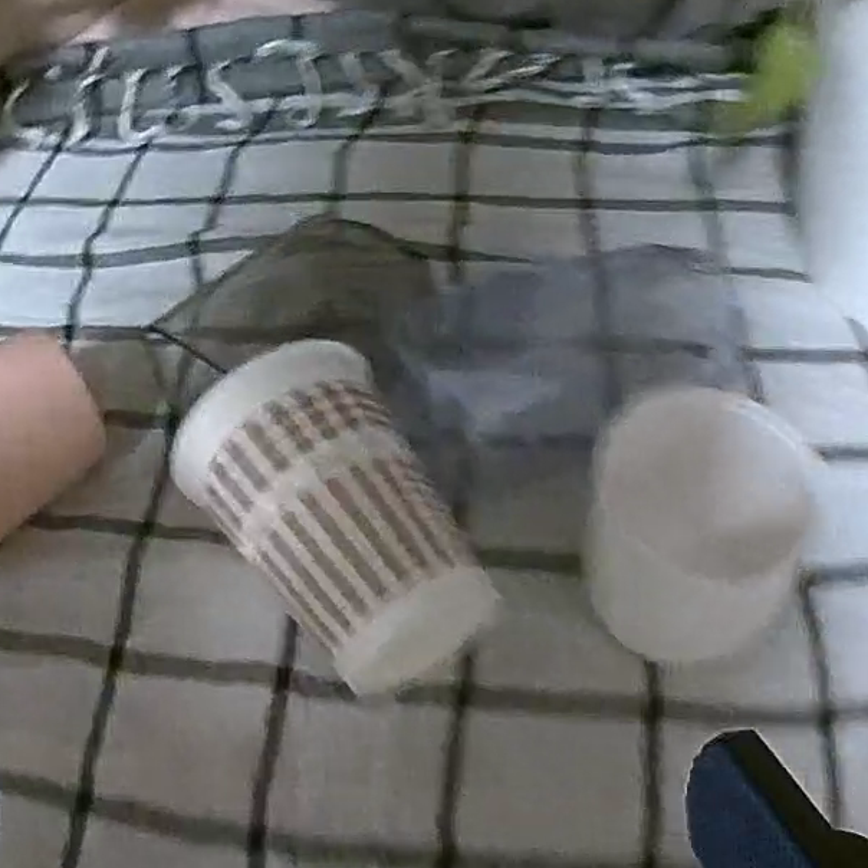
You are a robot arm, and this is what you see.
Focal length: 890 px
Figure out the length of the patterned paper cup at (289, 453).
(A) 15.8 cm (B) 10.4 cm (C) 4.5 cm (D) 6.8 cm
(B) 10.4 cm

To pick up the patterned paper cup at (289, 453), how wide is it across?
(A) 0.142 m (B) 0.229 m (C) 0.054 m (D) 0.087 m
(C) 0.054 m

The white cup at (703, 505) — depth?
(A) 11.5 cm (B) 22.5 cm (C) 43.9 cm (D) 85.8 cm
(B) 22.5 cm

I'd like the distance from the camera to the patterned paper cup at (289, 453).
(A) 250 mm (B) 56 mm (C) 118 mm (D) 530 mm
(A) 250 mm

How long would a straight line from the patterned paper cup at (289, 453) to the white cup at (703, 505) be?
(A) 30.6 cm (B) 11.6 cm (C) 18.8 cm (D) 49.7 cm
(B) 11.6 cm

